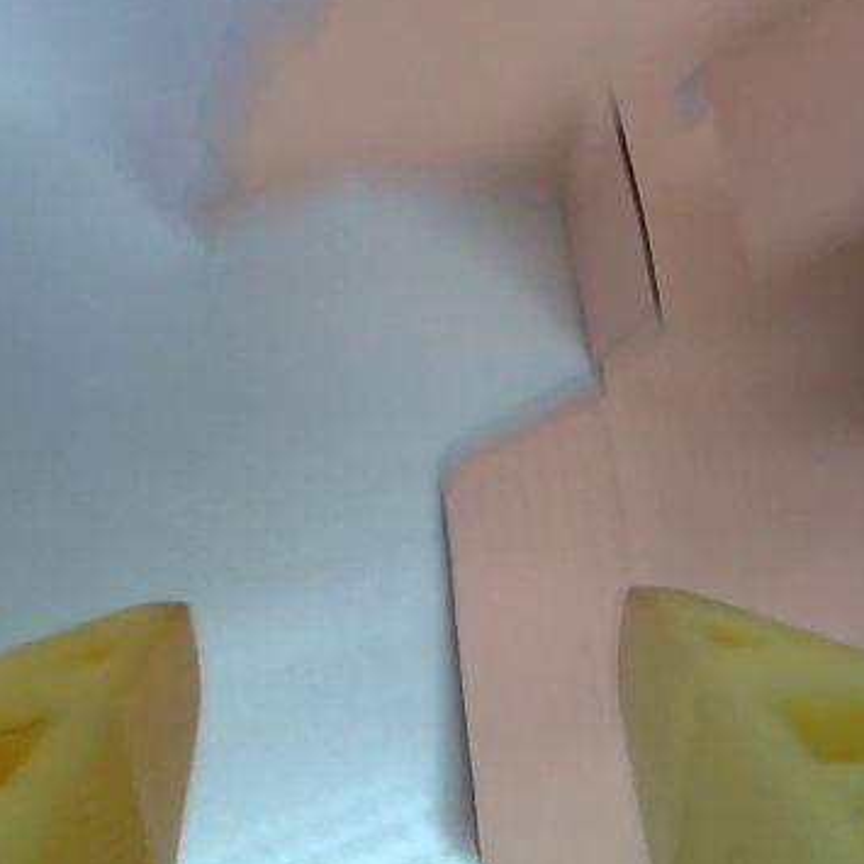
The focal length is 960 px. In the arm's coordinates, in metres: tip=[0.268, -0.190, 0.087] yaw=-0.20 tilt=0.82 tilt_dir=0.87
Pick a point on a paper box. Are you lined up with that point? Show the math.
Paper box: at (821, 198)
Spot straight below the gripper: (196, 598)
Offset right in the picture: about 0.082 m
Offset up in the picture: about 0.063 m
Picture right, in the arm's axes = (cos(yaw), sin(yaw)) = (cos(-0.20), sin(-0.20)) = (0.980, -0.199)
Picture up, in the arm's axes = (-sin(yaw), cos(yaw)) = (0.199, 0.980)
Move = offset right * picture right + offset up * picture up = 0.082 * (0.980, -0.199) + 0.063 * (0.199, 0.980) = (0.093, 0.045) m
Goal = tip + move = (0.268, -0.190) + (0.093, 0.045) = (0.361, -0.145) m
Distance to move = sqrt(0.093^2 + 0.045^2) = 0.103 m
Lined up (within 0.02 m)? 0.103 >= 0.02, so no
